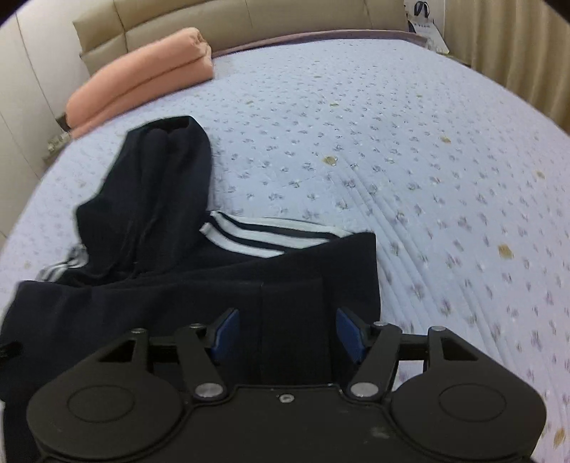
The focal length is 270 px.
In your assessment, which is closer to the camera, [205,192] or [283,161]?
[205,192]

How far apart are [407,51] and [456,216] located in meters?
1.08

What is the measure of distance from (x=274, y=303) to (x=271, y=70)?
81.7cm

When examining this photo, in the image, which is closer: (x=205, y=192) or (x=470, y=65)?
(x=205, y=192)

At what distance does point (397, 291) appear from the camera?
227 mm

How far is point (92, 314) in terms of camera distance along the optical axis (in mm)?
189

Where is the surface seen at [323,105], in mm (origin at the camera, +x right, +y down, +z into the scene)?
(72, -293, 486)

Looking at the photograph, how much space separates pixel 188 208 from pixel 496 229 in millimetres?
374

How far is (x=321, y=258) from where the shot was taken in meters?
0.23

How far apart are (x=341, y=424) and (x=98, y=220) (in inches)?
14.46

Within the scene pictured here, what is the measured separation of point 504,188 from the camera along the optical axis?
293 mm

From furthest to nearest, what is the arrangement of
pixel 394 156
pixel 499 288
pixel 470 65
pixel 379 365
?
pixel 470 65
pixel 394 156
pixel 499 288
pixel 379 365

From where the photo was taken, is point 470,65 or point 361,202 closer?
point 361,202

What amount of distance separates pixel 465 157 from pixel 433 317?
29.7 centimetres

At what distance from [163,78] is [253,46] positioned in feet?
2.00

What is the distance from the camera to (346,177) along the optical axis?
0.34 m

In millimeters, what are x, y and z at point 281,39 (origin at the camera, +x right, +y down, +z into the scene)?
(-31, -1056, 1036)

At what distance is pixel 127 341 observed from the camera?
0.256 feet

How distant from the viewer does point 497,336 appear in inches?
7.07

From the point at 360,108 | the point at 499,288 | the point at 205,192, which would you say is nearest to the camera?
the point at 499,288

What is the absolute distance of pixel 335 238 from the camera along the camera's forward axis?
0.851ft

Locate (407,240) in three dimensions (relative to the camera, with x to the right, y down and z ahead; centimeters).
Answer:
(12.5, -0.8, 26.1)

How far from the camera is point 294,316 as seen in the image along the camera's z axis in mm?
179
